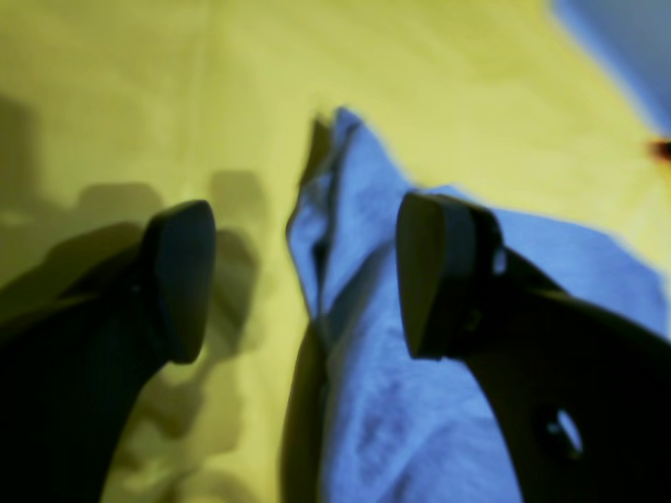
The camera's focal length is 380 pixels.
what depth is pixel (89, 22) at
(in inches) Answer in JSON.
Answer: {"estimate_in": 6.1}
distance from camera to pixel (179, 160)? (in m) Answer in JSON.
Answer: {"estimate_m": 0.168}
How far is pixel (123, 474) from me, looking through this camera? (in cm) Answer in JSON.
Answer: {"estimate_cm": 13.4}
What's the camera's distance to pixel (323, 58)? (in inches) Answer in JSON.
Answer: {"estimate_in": 9.1}
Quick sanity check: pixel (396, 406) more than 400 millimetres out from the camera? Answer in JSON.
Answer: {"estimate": false}
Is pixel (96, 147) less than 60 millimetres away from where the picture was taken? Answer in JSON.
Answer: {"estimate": false}
